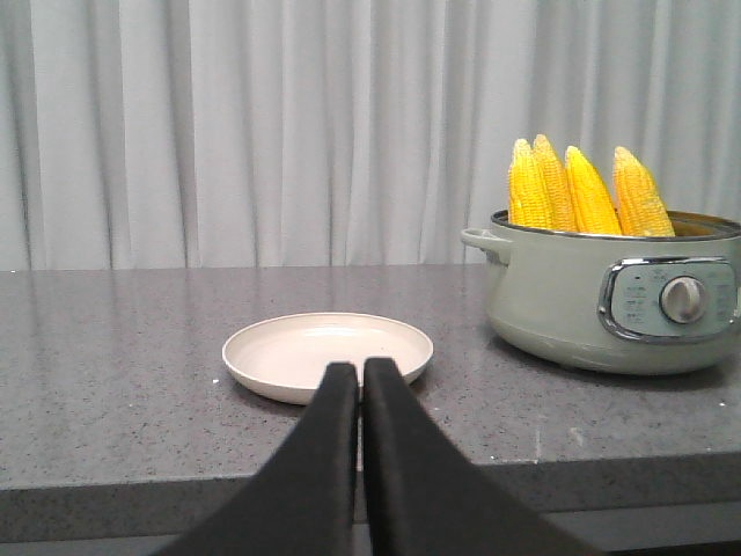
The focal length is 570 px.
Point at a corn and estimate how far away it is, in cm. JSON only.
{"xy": [585, 191], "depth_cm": 67.2}
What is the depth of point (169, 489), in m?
0.38
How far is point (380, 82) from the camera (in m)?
0.96
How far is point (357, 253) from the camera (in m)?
1.02
